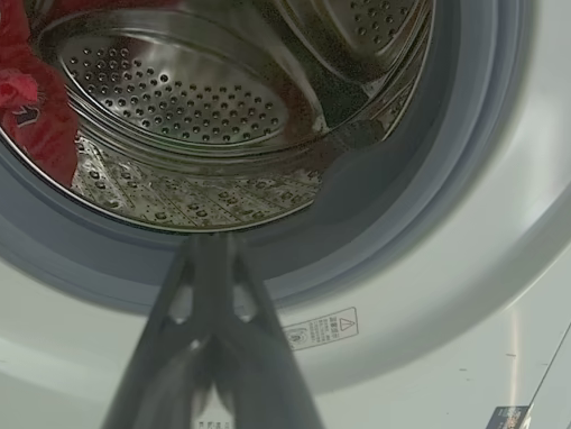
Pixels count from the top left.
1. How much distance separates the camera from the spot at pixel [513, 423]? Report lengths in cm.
43.2 cm
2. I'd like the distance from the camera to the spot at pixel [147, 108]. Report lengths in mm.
719 mm
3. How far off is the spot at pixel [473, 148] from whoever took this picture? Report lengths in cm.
32.0 cm
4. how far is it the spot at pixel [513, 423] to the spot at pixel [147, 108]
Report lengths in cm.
54.3 cm
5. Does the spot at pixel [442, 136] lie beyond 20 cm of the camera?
yes
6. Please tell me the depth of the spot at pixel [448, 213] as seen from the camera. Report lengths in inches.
13.6 in
